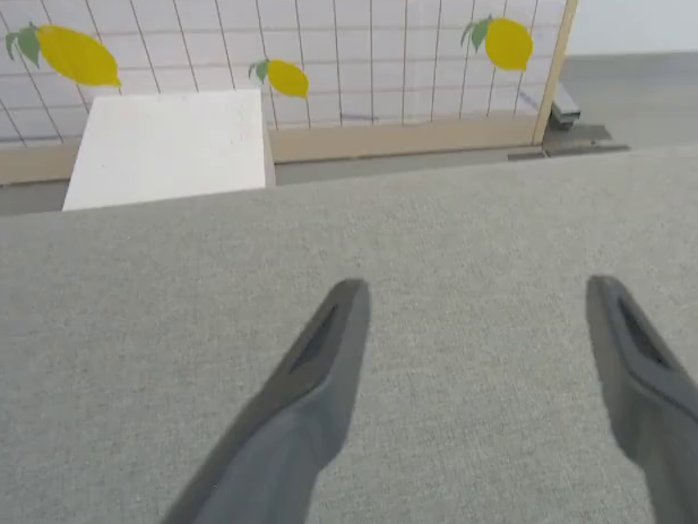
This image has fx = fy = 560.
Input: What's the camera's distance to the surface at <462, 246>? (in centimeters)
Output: 32.2
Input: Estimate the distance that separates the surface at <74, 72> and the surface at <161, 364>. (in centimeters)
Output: 64.6
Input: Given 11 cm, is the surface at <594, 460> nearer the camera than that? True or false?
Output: false
